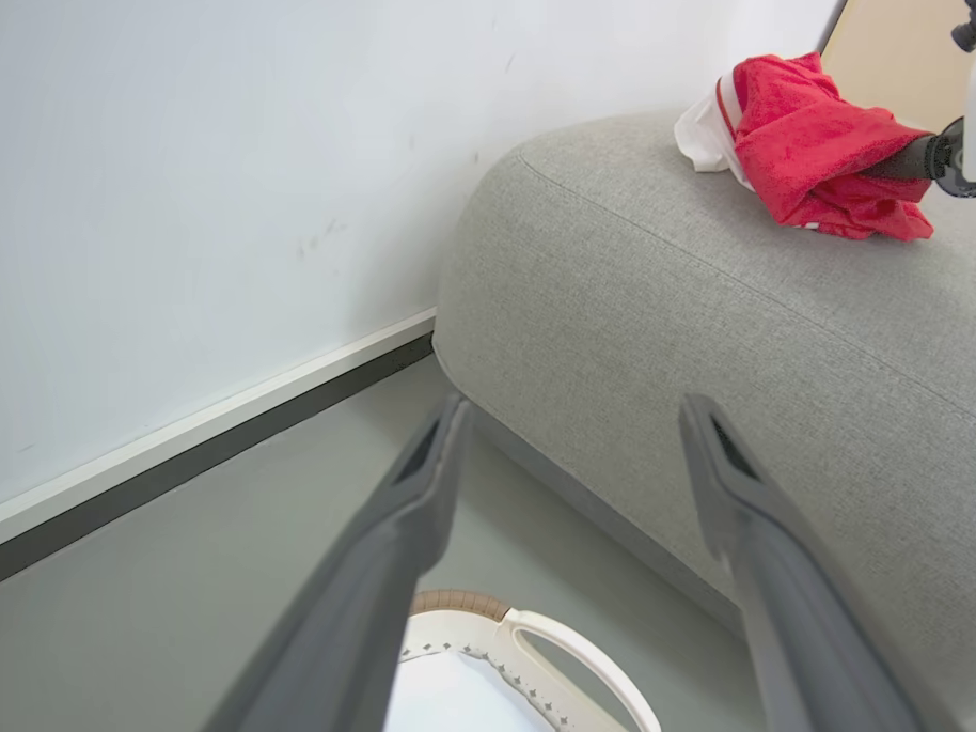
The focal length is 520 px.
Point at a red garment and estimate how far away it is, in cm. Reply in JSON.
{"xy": [818, 143], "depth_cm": 33.6}
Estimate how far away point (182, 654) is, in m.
0.38
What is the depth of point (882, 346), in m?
0.33
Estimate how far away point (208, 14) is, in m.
0.31
